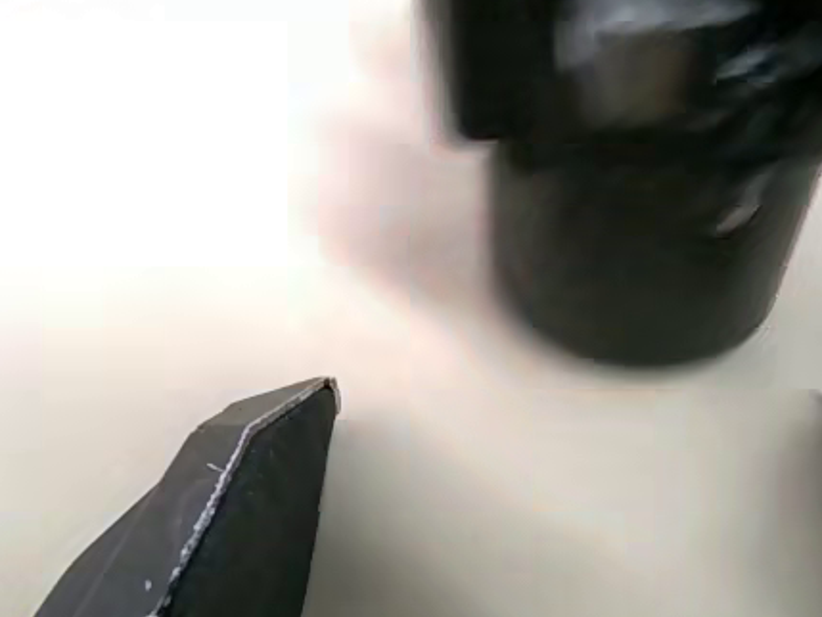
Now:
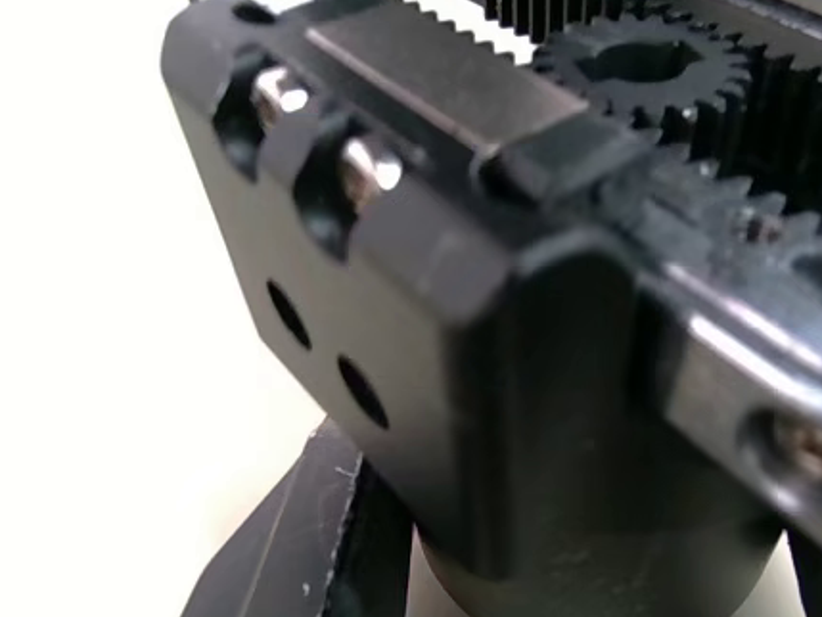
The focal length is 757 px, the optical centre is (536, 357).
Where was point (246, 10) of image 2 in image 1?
out of view
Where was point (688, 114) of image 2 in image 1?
out of view
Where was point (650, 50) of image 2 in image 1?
out of view
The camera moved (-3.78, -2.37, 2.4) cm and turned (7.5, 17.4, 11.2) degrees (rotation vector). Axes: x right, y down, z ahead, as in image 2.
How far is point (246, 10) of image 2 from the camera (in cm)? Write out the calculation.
Same point in image 1: out of view, so can't triangulate
Depth ≈ 6.3 cm
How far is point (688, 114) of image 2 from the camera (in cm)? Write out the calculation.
Same point in image 1: out of view, so can't triangulate
Depth ≈ 5.5 cm
